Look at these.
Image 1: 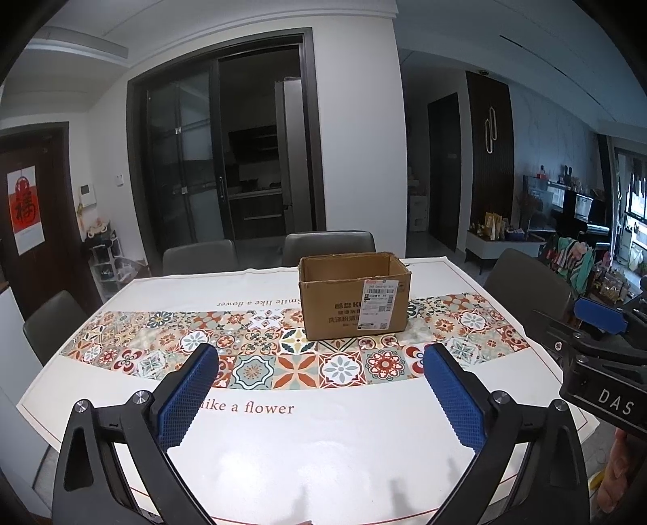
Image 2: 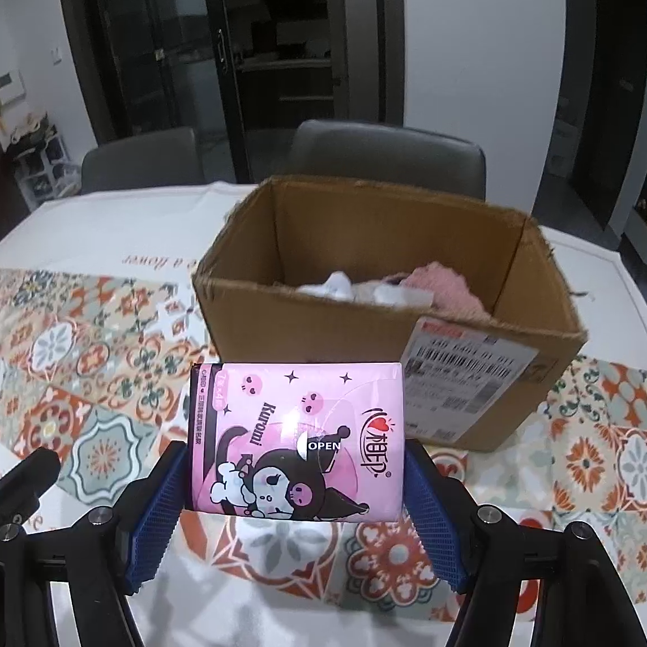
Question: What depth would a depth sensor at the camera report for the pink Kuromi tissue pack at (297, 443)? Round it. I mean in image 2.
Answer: Approx. 10 cm

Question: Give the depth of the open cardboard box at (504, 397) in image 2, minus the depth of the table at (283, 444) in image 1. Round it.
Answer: -13 cm

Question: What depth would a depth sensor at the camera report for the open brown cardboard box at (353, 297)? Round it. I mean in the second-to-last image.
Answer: Approx. 51 cm

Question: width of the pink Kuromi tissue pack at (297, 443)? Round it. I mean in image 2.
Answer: Approx. 5 cm

